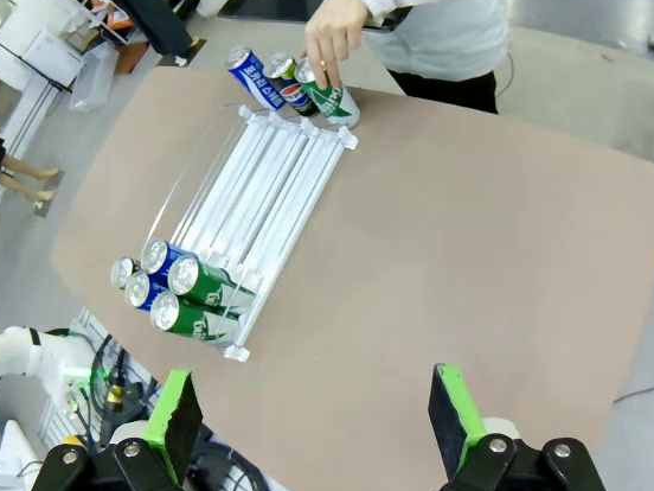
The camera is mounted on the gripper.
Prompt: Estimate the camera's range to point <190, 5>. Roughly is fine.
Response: 2.6 m

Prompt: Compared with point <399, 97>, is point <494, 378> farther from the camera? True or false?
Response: false

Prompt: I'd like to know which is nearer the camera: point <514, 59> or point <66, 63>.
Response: point <514, 59>

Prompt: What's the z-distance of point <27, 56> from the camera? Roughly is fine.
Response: 3.0 m

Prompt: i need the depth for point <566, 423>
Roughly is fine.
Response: 0.4 m

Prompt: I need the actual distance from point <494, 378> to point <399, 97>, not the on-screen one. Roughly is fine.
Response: 0.4 m

